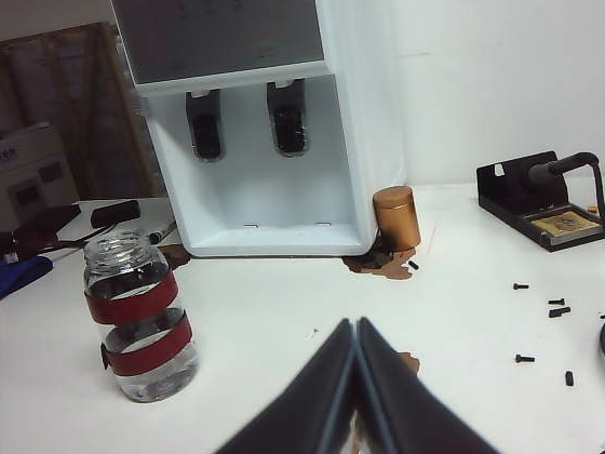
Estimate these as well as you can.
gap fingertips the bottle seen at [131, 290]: 0.307 m
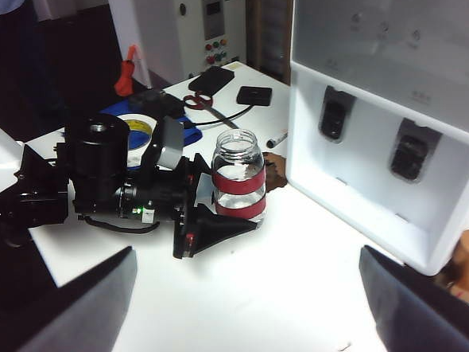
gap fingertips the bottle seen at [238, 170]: 0.302 m
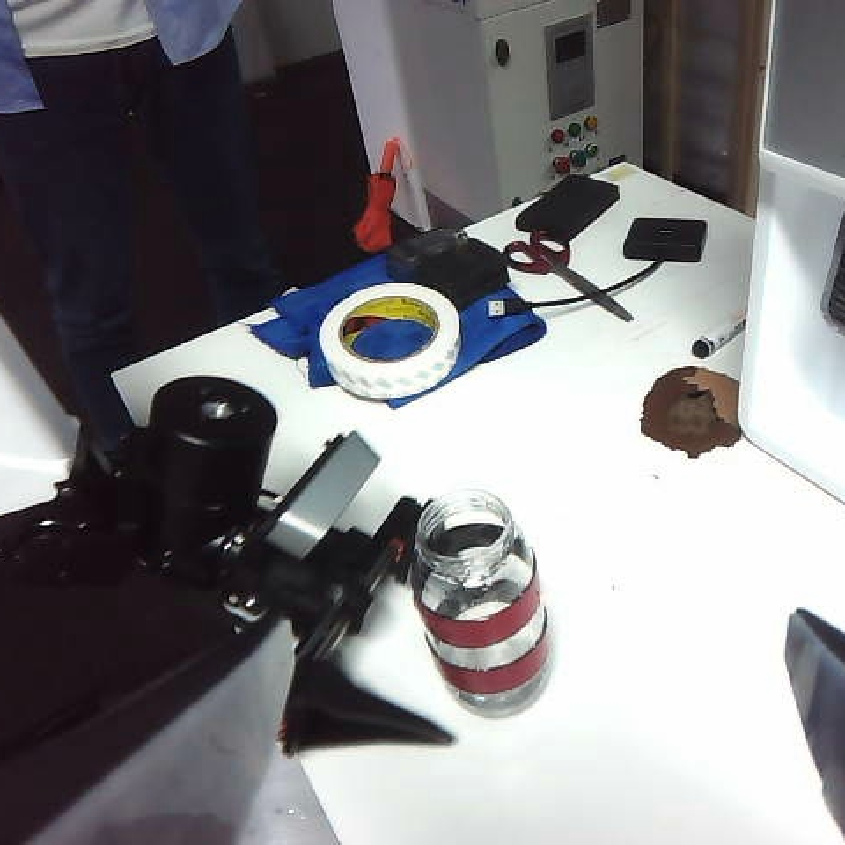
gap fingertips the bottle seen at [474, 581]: 0.282 m
